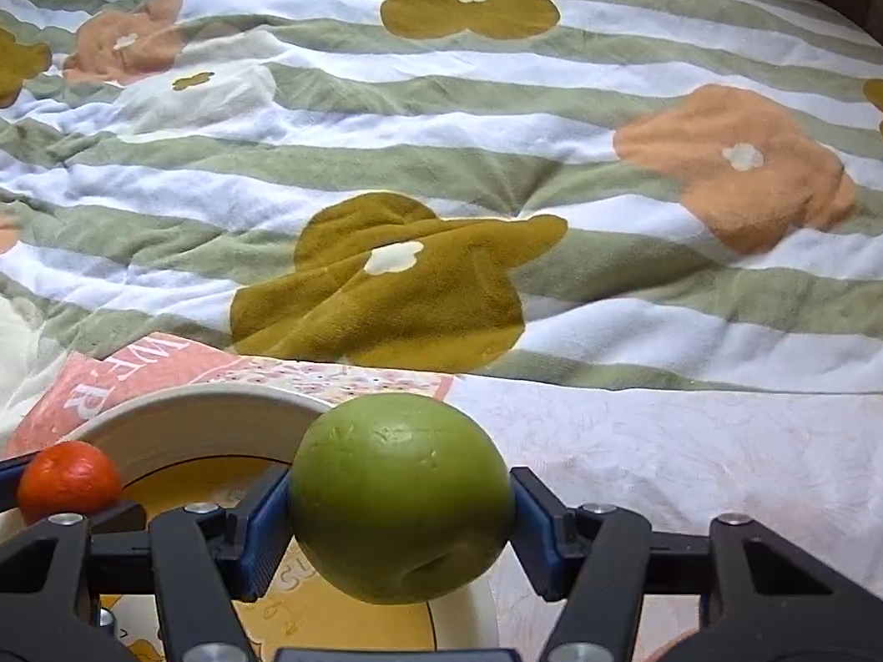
Width of the green fruit at (398,487) please. Use inches.
1.8in.

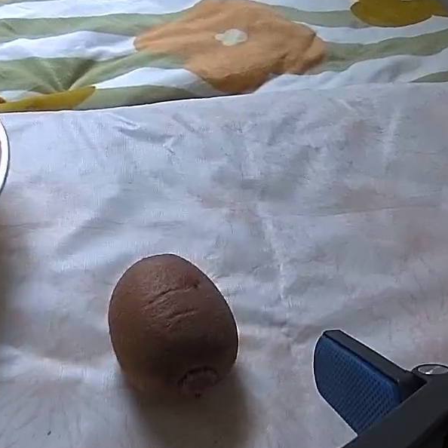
Width of the brown kiwi at (171,324) please. Use inches.
2.0in.

